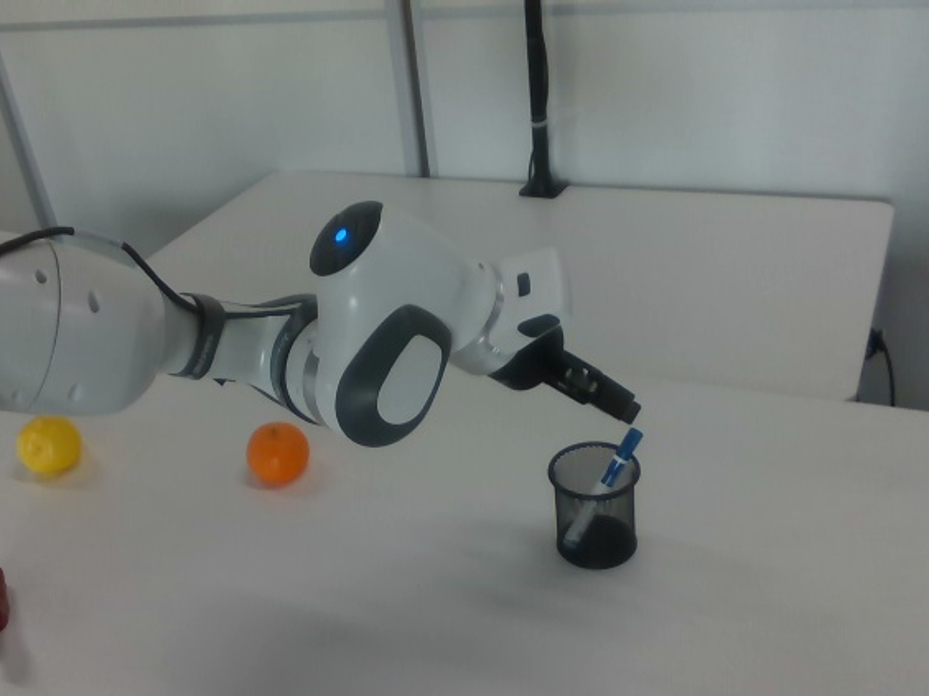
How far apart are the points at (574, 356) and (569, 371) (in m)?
0.02
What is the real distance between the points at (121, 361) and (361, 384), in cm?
18.6
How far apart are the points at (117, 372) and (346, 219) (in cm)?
22.2
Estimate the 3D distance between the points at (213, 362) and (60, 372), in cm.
20.3
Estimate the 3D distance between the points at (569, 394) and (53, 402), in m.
0.46
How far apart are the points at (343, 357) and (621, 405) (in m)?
0.28
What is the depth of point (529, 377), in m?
0.85
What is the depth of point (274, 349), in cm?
80.3
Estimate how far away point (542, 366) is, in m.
0.85
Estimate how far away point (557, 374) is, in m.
0.86
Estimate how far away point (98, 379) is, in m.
0.60
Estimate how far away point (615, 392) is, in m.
0.87
